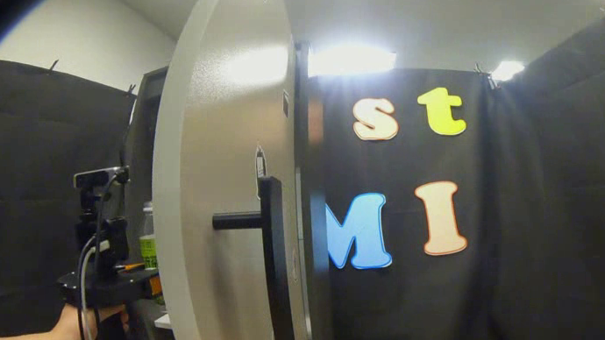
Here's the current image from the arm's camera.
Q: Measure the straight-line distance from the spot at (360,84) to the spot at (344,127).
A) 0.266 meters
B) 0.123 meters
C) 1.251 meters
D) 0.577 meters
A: A
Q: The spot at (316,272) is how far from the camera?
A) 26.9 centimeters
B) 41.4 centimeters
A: B
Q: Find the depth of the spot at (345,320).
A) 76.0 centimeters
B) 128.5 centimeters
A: A
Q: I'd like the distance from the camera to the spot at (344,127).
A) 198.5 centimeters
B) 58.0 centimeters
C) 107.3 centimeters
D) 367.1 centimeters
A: C
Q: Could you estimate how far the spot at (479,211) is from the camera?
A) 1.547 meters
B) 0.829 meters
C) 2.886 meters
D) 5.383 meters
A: B
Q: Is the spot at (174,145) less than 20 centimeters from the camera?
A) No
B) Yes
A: B
